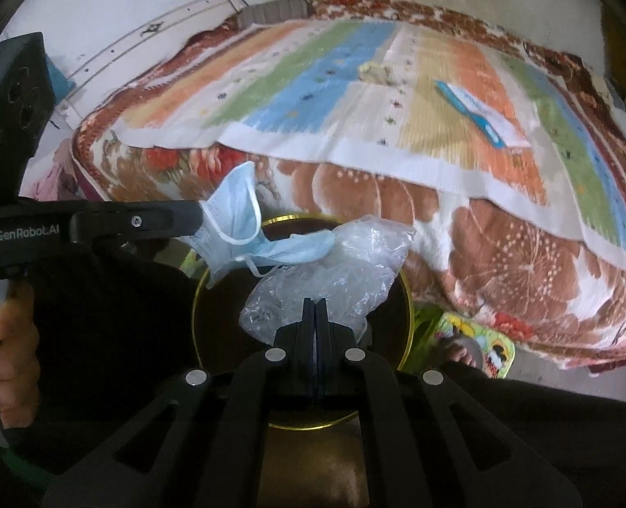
Given point (x=98, y=240) and point (x=456, y=258), the farther one from the lens is point (x=456, y=258).
distance from point (x=495, y=346) to point (x=440, y=289) is roughly 11.6 in
The z-distance from the camera to point (x=440, y=289) is 11.5 in.
From where the picture was taken, point (x=516, y=309) is about 9.7 in away.
In camera coordinates, point (x=306, y=170) has a depth of 11.1 in.
The straight-line distance between point (x=306, y=170) and point (x=456, y=258) is 8.0 in.
Between point (x=495, y=346) and point (x=386, y=388), the greater distance from the camera belongs to point (x=495, y=346).
